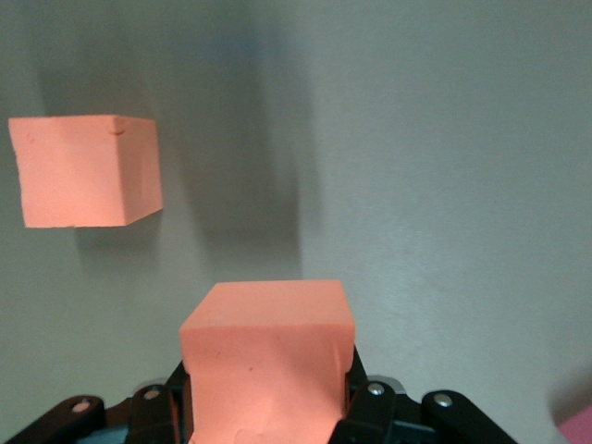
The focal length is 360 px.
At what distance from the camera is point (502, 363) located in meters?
0.27

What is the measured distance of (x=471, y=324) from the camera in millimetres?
266

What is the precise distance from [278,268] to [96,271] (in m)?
0.14

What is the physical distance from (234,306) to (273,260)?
0.12 m

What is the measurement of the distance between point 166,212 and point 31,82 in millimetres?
129

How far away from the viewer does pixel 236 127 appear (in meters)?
0.25

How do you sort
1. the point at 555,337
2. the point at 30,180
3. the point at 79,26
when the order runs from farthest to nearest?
1. the point at 555,337
2. the point at 79,26
3. the point at 30,180

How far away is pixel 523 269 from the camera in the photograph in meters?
0.26

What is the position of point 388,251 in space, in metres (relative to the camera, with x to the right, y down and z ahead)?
(0.065, 0.020, 0.258)

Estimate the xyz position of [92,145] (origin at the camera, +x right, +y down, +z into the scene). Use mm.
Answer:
(-113, -43, 195)

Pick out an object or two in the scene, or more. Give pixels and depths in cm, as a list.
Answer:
- orange block [268,357]: 12.0 cm

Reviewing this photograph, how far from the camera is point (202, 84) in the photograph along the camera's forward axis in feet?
0.80

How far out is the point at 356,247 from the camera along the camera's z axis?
0.850ft

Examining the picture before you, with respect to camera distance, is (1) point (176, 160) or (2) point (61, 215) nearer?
(2) point (61, 215)

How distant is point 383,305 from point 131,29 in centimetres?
26.2

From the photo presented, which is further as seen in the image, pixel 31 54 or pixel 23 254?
pixel 23 254

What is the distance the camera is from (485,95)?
23.4 centimetres

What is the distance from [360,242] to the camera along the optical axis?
0.26m
